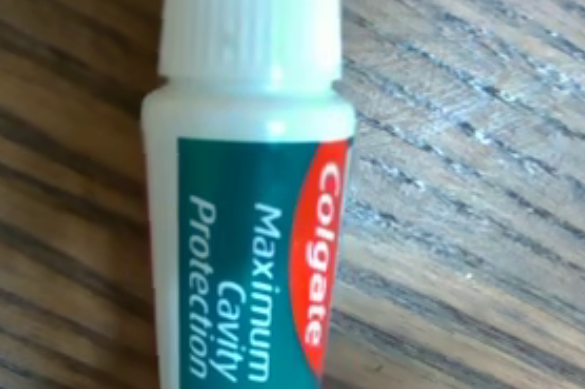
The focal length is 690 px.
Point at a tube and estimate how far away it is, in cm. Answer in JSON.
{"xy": [247, 116], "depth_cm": 6.2}
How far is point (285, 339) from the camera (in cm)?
6.7
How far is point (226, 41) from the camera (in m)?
0.063
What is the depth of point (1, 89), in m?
0.083
